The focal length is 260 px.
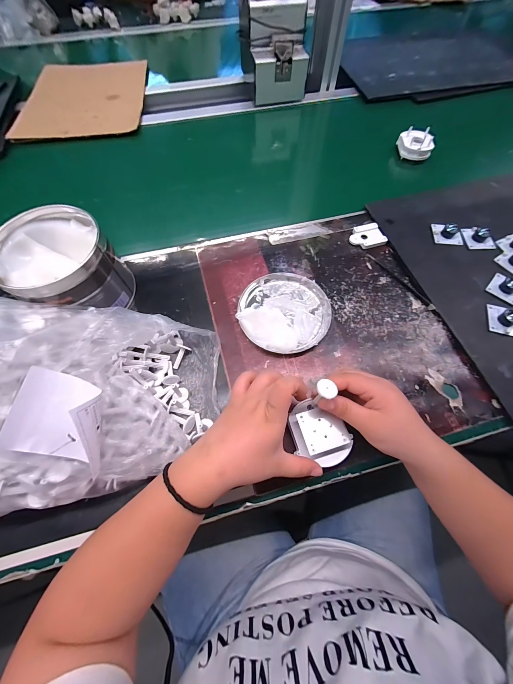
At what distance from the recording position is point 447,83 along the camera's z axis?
653mm

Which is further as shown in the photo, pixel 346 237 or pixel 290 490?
pixel 346 237

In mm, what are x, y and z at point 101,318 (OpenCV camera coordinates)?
(-173, -26, 289)

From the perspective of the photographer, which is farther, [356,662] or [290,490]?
[290,490]

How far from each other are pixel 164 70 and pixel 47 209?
58.06 inches

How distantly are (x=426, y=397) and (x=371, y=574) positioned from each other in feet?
0.795

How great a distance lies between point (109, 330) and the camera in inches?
10.81

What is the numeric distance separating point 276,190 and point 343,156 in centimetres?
23.0

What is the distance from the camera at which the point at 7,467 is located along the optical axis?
0.757 ft

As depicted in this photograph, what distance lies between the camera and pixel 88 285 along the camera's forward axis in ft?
1.030

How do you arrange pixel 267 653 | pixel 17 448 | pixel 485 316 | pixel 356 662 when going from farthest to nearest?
pixel 485 316 > pixel 17 448 > pixel 267 653 > pixel 356 662

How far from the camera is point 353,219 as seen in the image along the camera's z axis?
17.95 inches

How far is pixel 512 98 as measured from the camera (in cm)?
63.6

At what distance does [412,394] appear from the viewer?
1.063ft

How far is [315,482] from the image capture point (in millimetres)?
287

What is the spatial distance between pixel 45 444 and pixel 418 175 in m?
0.771

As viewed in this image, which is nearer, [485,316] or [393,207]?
[485,316]

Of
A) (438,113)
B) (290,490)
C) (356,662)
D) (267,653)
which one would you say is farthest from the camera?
(438,113)

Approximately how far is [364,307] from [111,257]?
1.150ft

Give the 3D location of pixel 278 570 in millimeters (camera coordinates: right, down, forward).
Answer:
(30, 315, 356)

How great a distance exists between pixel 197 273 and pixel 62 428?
26.8 centimetres

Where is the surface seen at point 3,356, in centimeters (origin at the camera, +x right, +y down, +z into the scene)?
(-21.8, 1.3, 22.3)

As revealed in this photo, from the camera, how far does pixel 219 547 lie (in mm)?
400
